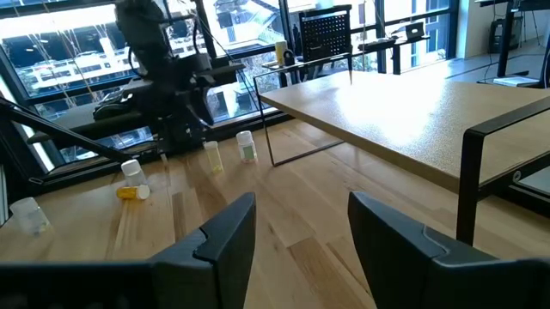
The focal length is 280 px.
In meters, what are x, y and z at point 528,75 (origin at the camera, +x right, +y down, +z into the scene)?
(2.734, -0.877, 3.044)

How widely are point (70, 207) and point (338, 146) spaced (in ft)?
1.817

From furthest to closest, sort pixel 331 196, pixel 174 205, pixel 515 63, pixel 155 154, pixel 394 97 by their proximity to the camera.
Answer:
1. pixel 515 63
2. pixel 155 154
3. pixel 174 205
4. pixel 331 196
5. pixel 394 97

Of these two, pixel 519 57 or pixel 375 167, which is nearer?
pixel 375 167

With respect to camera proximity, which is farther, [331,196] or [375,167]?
[375,167]

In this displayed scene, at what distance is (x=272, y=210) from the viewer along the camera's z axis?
42.6 cm

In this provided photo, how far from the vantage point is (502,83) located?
2.980 m

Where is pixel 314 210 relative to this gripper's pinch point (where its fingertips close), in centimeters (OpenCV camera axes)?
(3.9, 6.5, 30.1)

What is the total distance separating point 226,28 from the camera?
11.483 feet

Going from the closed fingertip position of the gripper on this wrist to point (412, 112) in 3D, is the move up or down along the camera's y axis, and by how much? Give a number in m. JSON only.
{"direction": "up", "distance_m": 0.062}

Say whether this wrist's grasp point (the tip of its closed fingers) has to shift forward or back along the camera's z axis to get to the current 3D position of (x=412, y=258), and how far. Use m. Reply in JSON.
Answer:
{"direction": "back", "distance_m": 0.045}

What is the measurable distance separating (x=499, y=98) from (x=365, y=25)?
14.541ft

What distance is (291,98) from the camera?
0.437 metres

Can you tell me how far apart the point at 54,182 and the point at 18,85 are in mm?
3183

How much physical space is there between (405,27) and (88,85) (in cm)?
342.4

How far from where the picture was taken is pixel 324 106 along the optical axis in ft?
1.187

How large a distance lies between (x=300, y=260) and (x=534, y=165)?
0.777ft

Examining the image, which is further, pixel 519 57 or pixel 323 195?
pixel 519 57

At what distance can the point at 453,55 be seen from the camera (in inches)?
189.96

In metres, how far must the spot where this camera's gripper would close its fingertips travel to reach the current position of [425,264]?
0.054

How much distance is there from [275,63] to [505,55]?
103.60 inches

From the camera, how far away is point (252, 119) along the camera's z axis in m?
0.801

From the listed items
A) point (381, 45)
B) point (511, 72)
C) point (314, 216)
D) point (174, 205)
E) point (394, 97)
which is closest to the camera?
point (394, 97)

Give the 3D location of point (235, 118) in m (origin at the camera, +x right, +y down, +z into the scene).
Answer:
(-0.132, -0.105, 0.821)

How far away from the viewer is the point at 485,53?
184.00 inches

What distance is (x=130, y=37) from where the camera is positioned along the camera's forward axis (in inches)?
18.27

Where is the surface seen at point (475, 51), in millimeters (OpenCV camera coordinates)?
(3341, -1772, 4719)
